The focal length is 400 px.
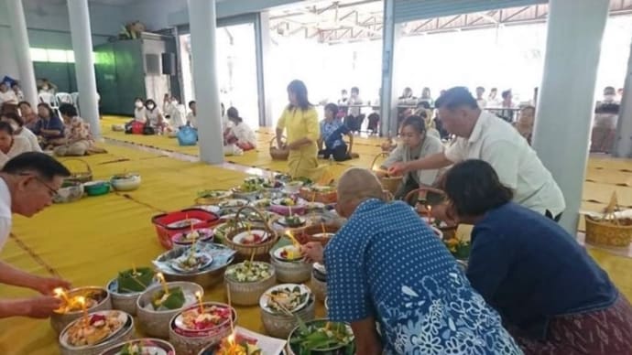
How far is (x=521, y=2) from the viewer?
692 centimetres

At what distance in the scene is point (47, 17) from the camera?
14.4 m

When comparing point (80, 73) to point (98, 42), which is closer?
point (80, 73)

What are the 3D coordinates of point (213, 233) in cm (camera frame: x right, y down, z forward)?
(-67, 37, 263)

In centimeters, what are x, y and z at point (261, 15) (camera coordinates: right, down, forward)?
(-146, -436, 1072)

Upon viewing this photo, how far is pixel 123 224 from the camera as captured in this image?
11.2 ft

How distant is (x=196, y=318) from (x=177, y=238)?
967mm

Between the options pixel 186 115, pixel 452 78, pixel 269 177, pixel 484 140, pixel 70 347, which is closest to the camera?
pixel 70 347

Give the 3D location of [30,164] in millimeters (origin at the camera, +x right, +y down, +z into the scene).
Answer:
(-1114, -52, 1560)

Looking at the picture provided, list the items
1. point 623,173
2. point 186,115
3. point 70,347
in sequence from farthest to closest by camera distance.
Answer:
1. point 186,115
2. point 623,173
3. point 70,347

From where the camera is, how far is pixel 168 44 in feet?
45.2

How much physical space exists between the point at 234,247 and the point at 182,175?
3282mm

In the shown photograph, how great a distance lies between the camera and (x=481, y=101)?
29.8 ft

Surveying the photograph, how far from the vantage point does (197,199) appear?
143 inches

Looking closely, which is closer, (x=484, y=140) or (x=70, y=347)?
(x=70, y=347)

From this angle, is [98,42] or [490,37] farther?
[98,42]

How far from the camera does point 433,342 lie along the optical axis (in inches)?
42.2

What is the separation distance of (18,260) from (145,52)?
474 inches

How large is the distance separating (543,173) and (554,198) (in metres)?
0.16

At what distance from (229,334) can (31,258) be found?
205cm

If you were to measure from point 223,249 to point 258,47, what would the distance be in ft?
31.4

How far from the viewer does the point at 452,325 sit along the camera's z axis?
1.08m

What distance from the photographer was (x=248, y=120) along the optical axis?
13164mm
